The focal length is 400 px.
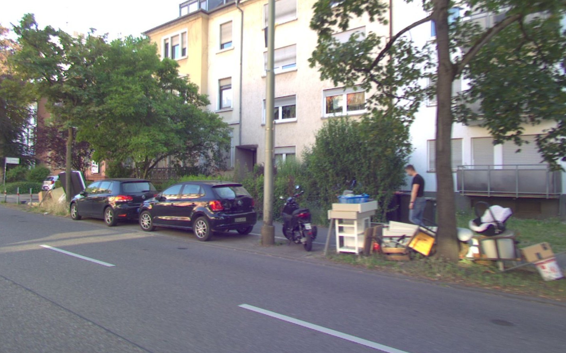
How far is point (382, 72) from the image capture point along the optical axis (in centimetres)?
918

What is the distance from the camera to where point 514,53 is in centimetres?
710

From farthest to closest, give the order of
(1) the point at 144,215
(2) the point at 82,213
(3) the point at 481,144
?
(3) the point at 481,144
(2) the point at 82,213
(1) the point at 144,215

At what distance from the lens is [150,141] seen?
16.2 metres

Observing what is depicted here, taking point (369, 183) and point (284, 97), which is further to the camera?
point (284, 97)

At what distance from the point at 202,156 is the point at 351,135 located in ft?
51.0

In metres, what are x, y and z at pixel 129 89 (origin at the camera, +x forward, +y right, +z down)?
(15.75, -6.27, -3.44)

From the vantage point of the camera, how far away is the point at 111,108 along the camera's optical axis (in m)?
15.4

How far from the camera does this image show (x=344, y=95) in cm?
1986

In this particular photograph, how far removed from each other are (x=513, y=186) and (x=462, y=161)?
2632 mm

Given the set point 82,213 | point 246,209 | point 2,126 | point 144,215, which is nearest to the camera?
point 246,209

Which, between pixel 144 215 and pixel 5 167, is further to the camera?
pixel 5 167

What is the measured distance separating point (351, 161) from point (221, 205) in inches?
161

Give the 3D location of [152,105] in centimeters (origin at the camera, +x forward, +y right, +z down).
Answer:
(1660, -558, -297)

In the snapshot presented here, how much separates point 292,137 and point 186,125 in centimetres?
603

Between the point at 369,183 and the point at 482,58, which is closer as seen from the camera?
the point at 482,58

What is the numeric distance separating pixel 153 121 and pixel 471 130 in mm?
13232

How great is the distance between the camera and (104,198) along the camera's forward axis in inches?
485

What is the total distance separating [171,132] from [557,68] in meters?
13.7

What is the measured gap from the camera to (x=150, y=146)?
53.2 feet

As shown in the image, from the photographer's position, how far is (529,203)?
15.4 meters

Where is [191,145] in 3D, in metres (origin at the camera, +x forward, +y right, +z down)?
(23.29, -5.49, -1.77)

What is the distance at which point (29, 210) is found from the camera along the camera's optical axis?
1811cm
